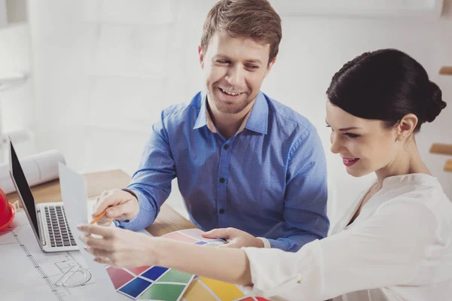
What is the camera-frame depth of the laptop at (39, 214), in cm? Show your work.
Edge pixels: (9, 139), (56, 252)
Real size parallel to the image plane ≈ 34.8 cm
Size in the image = √((56 - 9)² + (252 - 139)²) = 122 px
Focal length ≈ 490 px
Distance from the camera = focal length · real size / size in the image = 490 · 34.8 / 122 = 139.8 cm
